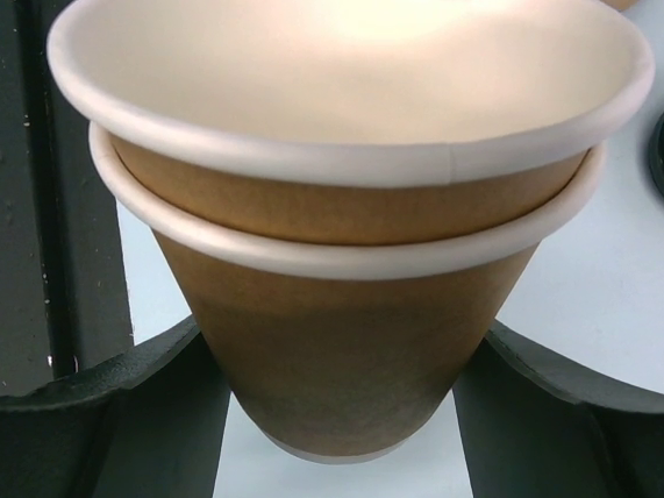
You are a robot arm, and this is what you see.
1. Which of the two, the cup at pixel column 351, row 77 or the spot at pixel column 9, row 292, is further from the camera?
The spot at pixel column 9, row 292
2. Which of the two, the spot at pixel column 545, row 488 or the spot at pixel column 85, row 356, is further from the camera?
The spot at pixel column 85, row 356
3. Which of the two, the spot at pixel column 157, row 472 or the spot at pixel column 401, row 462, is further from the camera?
The spot at pixel column 401, row 462
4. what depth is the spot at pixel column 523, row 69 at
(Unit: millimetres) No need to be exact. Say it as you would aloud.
Ninety-five millimetres
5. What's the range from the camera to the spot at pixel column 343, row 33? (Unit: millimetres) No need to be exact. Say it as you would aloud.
One hundred fifteen millimetres
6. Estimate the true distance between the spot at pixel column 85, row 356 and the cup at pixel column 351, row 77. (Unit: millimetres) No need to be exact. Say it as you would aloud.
Two hundred twenty-five millimetres
